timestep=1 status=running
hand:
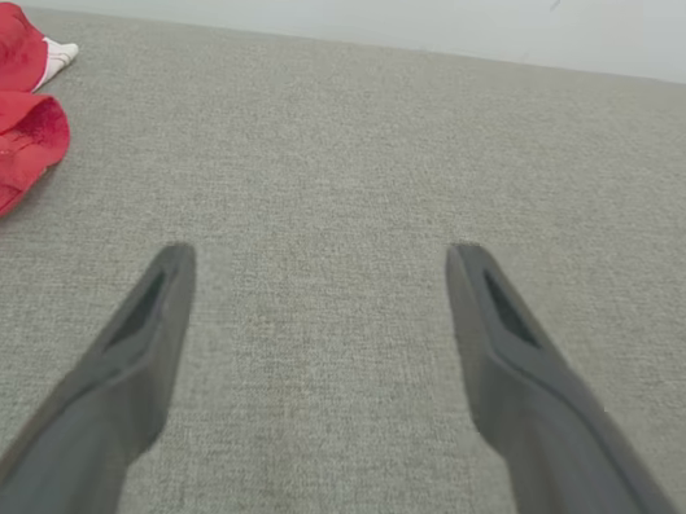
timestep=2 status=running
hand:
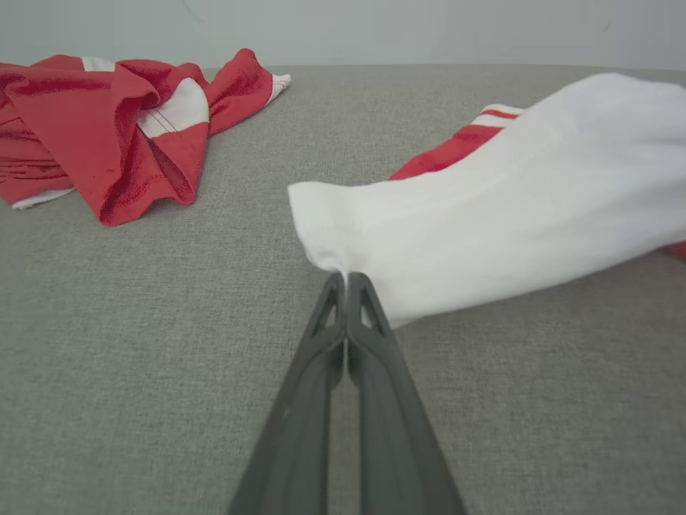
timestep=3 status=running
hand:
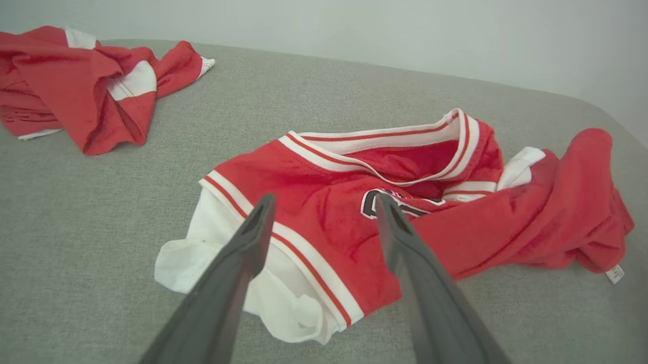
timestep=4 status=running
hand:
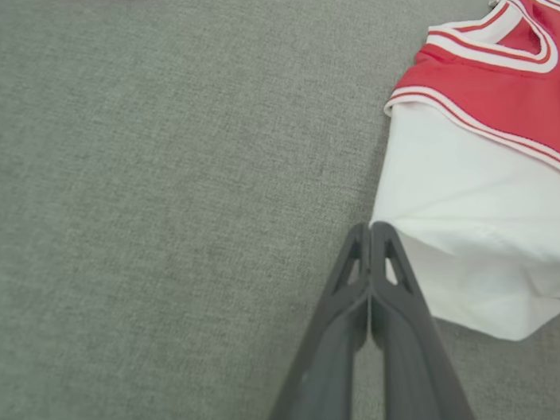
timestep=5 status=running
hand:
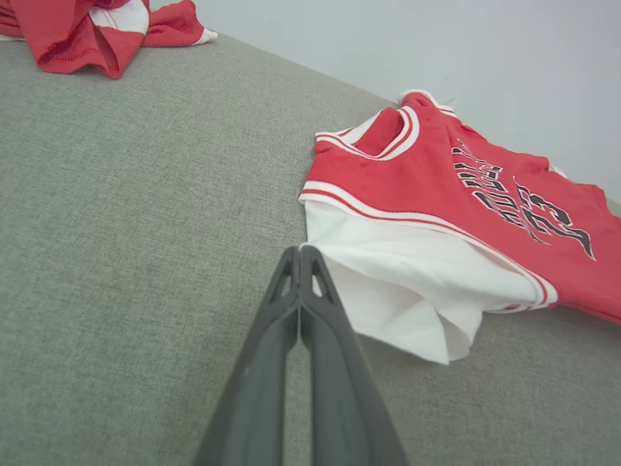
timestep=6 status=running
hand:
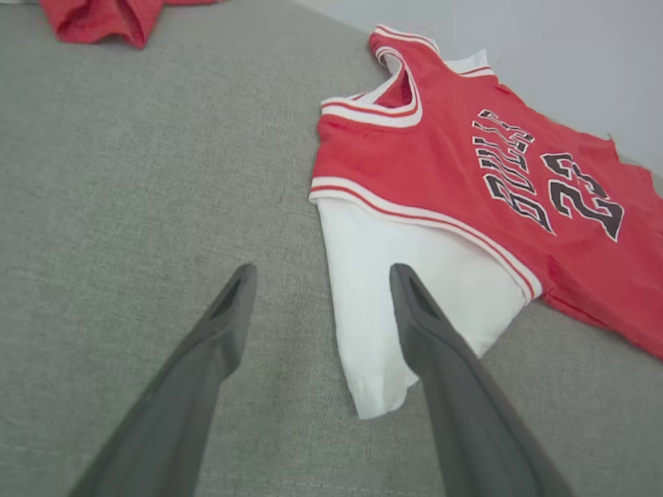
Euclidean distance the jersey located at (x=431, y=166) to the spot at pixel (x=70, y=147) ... 0.213 m.
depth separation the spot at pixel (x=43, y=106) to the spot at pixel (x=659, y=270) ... 0.120 m.
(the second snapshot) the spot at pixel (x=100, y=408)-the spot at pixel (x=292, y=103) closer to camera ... The spot at pixel (x=100, y=408).
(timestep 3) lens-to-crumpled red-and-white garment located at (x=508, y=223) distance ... 0.167 m.
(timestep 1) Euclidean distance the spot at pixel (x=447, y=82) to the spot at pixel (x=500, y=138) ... 0.069 m.
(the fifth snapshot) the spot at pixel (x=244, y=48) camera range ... 0.345 m.
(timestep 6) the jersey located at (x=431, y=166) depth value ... 0.235 m.
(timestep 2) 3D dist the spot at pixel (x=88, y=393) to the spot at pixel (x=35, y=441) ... 0.023 m.
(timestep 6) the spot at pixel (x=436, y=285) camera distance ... 0.186 m.
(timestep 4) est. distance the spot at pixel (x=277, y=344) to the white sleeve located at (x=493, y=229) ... 0.090 m.
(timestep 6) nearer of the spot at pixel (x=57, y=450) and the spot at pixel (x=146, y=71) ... The spot at pixel (x=57, y=450).
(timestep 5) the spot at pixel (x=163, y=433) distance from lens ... 0.115 m.
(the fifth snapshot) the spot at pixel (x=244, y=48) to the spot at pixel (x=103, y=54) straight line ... 0.173 m.
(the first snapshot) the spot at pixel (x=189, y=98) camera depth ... 0.324 m.
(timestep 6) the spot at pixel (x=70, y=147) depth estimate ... 0.159 m.
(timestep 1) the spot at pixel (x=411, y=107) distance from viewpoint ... 0.360 m.
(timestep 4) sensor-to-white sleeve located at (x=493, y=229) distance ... 0.135 m.
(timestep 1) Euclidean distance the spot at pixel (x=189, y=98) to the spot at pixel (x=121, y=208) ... 0.093 m.
